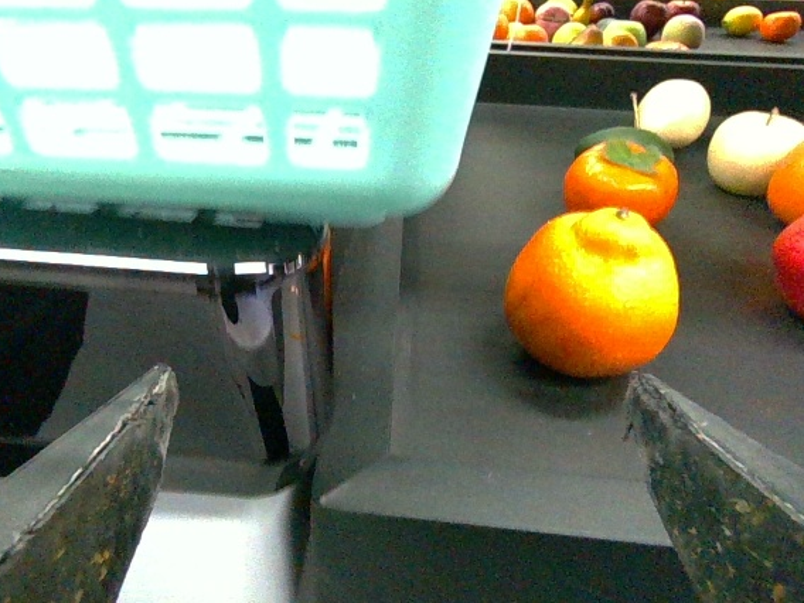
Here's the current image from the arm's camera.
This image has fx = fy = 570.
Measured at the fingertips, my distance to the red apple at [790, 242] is 13.6 inches.
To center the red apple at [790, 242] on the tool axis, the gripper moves 10.0 inches to the right and 3.3 inches down.
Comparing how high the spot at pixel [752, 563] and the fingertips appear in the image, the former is lower.
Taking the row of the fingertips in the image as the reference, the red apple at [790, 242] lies above it.
